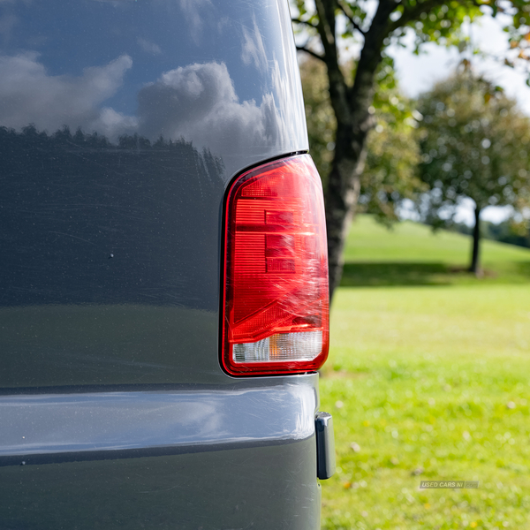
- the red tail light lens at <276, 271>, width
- 0.18 m
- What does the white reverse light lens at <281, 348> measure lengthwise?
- 0.17 m
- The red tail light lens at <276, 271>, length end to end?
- 0.39 m
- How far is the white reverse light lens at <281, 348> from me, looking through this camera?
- 1.52 m
